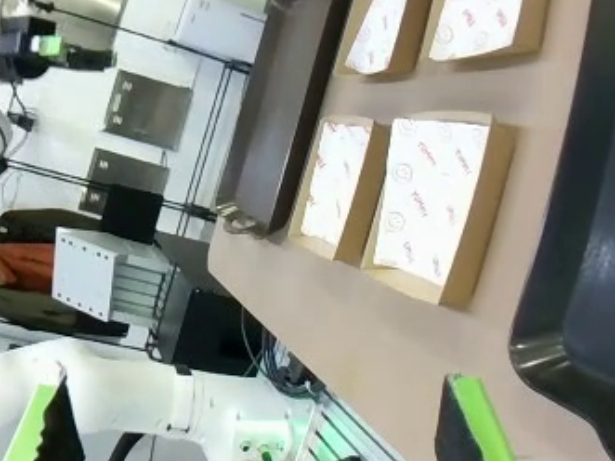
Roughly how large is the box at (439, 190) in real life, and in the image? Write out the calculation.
Actual size: about 15.3 cm
Edges: (415, 297), (458, 112)
Apparent size = sqrt((458 - 415)^2 + (297 - 112)^2) = 190 px
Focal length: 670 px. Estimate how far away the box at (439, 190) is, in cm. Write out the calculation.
Depth = focal length * actual size / apparent size = 670 * 15.3 / 190 = 54.0 cm
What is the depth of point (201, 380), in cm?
100.7
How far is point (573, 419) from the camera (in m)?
0.352
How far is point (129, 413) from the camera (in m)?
0.941
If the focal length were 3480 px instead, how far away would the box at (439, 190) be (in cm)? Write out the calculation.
Depth = focal length * actual size / apparent size = 3480 * 15.3 / 190 = 280.2 cm
